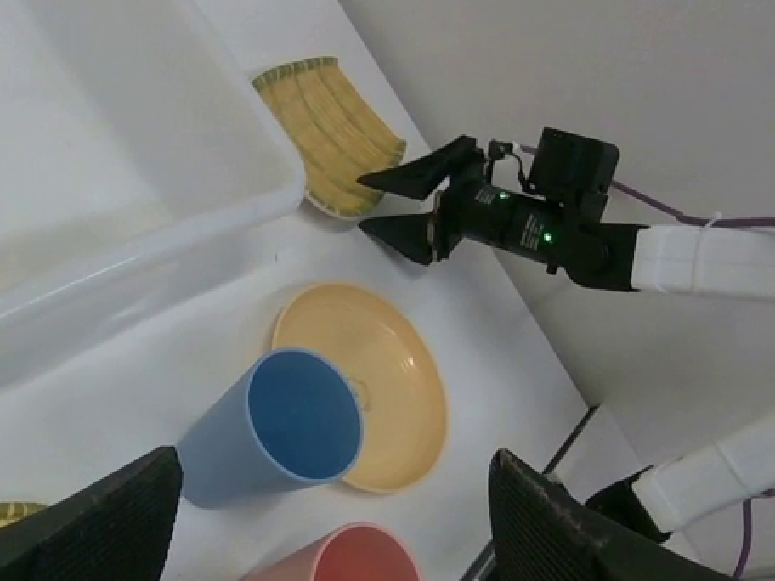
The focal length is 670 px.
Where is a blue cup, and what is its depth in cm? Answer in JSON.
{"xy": [282, 432], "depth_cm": 46.3}
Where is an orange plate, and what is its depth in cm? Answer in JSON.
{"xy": [344, 321], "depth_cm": 63.5}
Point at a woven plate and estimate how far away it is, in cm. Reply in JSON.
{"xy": [344, 140], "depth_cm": 72.4}
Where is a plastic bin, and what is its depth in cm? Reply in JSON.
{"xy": [38, 131], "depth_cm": 50.3}
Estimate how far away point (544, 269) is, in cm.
86.4
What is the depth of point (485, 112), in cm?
83.5
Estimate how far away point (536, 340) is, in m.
0.86
